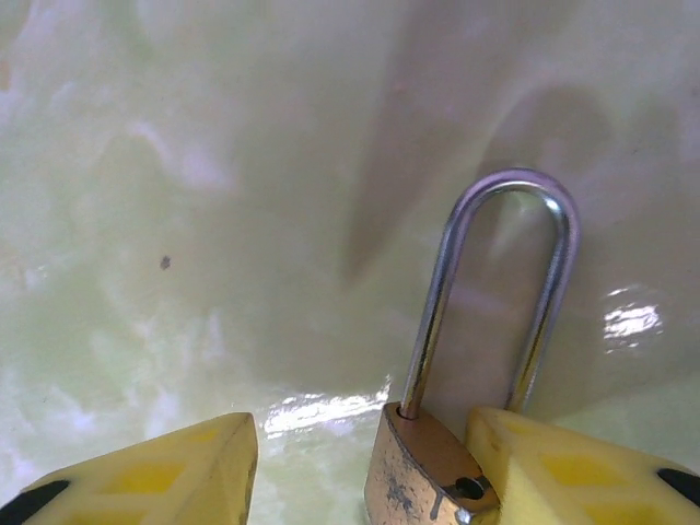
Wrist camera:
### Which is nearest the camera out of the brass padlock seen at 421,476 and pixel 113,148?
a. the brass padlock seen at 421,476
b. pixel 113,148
a

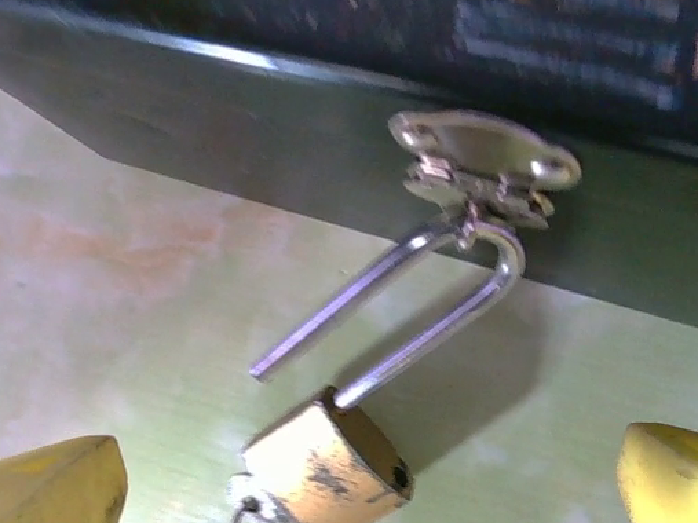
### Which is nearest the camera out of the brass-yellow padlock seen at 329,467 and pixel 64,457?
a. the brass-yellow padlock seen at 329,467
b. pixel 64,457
b

